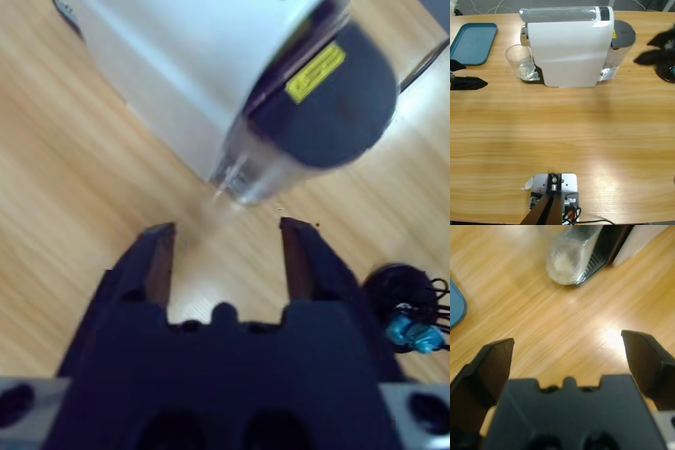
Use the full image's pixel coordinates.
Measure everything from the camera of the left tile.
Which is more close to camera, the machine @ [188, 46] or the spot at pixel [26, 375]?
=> machine @ [188, 46]
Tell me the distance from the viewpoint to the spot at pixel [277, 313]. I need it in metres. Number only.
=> 0.328
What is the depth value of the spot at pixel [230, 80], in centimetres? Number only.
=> 15.2
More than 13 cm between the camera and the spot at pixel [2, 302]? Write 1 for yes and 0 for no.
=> 1
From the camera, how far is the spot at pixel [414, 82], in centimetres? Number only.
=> 39.1
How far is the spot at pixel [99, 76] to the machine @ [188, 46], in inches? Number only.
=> 8.5
